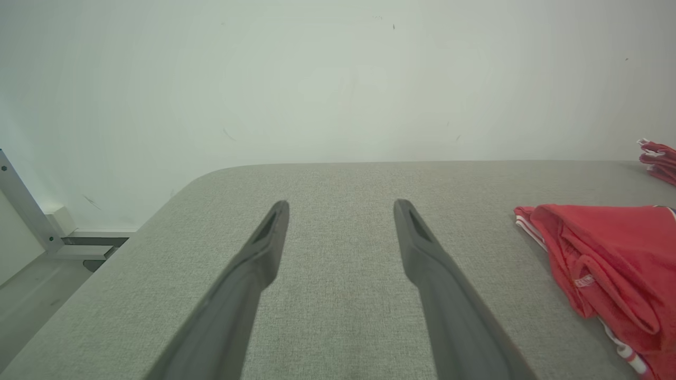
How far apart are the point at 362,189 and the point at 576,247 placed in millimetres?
251

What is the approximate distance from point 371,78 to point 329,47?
11.5 centimetres

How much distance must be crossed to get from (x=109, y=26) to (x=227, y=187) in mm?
482

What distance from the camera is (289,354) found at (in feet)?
0.648

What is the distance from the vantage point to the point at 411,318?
216 mm

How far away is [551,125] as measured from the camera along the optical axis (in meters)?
0.641

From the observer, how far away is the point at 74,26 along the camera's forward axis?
0.518 m

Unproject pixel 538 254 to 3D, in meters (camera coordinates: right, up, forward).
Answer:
(0.209, -0.056, 0.265)

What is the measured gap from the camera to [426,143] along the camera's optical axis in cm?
66.1

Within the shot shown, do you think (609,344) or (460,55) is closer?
(609,344)

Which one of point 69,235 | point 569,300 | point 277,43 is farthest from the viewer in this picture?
point 69,235

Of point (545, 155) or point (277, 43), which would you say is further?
point (545, 155)

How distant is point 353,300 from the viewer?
0.231 m

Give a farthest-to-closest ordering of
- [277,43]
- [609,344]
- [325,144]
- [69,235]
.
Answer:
1. [69,235]
2. [325,144]
3. [277,43]
4. [609,344]

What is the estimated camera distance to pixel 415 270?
83 mm

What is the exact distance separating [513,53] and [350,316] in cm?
67.3

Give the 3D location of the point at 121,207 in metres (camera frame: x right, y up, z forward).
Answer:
(-0.651, -0.016, 0.737)

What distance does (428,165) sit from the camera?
475mm

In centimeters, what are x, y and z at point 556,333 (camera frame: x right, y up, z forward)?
(17.6, -10.7, 20.0)

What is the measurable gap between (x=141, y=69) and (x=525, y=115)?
36.50 inches

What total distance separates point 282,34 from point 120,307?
1.840 ft

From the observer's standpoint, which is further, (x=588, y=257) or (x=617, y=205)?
(x=617, y=205)

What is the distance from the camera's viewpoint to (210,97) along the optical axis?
23.54 inches
